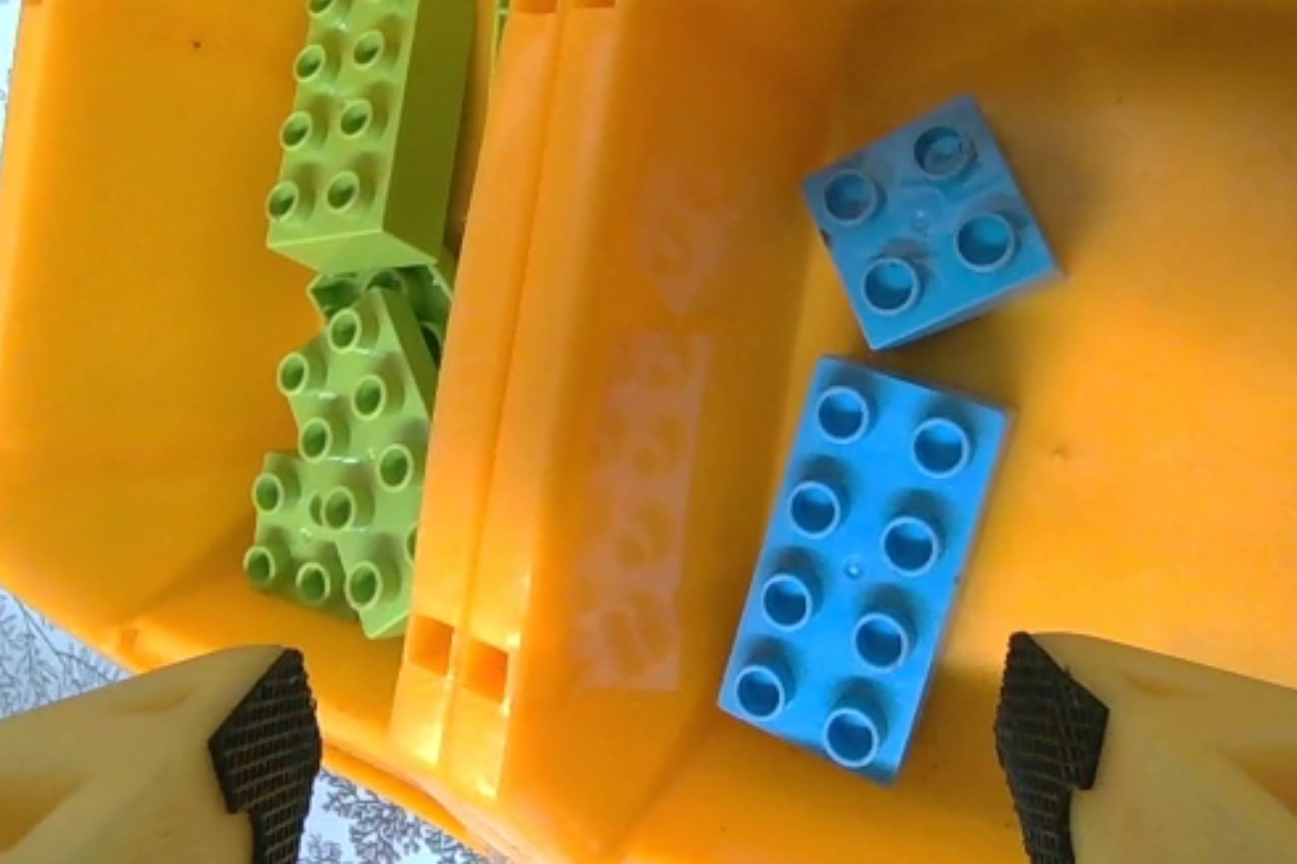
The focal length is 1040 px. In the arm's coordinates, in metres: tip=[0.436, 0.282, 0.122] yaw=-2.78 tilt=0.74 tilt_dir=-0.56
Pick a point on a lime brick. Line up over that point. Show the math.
Lime brick: at (357, 202)
Spot straight below the gripper: (895, 572)
Error right in the image ~ -0.097 m
Error up in the image ~ 0.068 m
Image right, in the arm's axes = (cos(yaw), sin(yaw)) = (cos(-2.78), sin(-2.78)) = (-0.935, -0.354)
Image up, in the arm's axes = (-sin(yaw), cos(yaw)) = (0.354, -0.935)
Move = error right * image right + error up * image up = -0.097 * (-0.935, -0.354) + 0.068 * (0.354, -0.935) = (0.115, -0.029) m
New position = tip + move = (0.436, 0.282) + (0.115, -0.029) = (0.551, 0.253) m
Distance to move = sqrt(0.115**2 + (-0.029)**2) = 0.119 m
Lined up already (within 0.02 m)? 0.119 >= 0.02, so no
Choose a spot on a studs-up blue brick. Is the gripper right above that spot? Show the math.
Studs-up blue brick: at (891, 461)
Spot straight below the gripper: (895, 572)
Error right in the image ~ 0.000 m
Error up in the image ~ 0.018 m
Image right, in the arm's axes = (cos(yaw), sin(yaw)) = (cos(-2.78), sin(-2.78)) = (-0.935, -0.354)
Image up, in the arm's axes = (-sin(yaw), cos(yaw)) = (0.354, -0.935)
Move = error right * image right + error up * image up = 0.000 * (-0.935, -0.354) + 0.018 * (0.354, -0.935) = (0.006, -0.017) m
New position = tip + move = (0.436, 0.282) + (0.006, -0.017) = (0.442, 0.265) m
Distance to move = sqrt(0.006**2 + (-0.017)**2) = 0.018 m
Lined up (within 0.02 m)? 0.018 < 0.02, so yes
